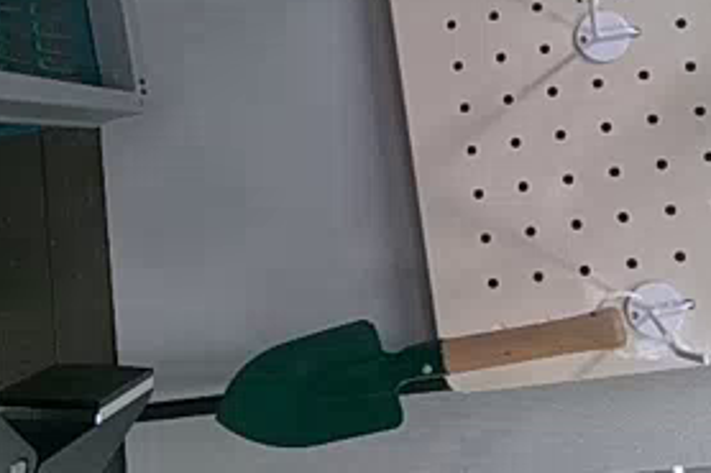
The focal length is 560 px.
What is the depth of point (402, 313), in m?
0.392
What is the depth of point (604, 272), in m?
0.343
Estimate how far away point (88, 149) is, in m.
0.441
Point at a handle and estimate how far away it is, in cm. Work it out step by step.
Position in the image: (594, 331)
Edge pixels: (443, 355), (625, 327)
Size in pixels = sqrt((625 - 443)**2 + (355 - 327)**2) = 184 px
True size ~ 8.8 cm
Distance = focal length * true size / size in pixels = 560 * 8.8 / 184 = 26.8 cm
